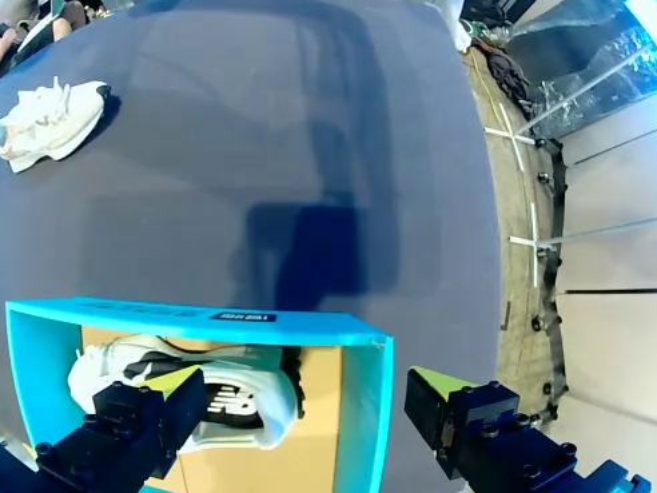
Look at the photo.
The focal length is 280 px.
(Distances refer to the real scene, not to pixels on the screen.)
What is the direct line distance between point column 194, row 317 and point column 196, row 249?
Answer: Approximately 11.6 cm
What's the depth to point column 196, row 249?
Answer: Approximately 30.7 cm
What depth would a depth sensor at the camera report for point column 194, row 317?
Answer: Approximately 21.5 cm
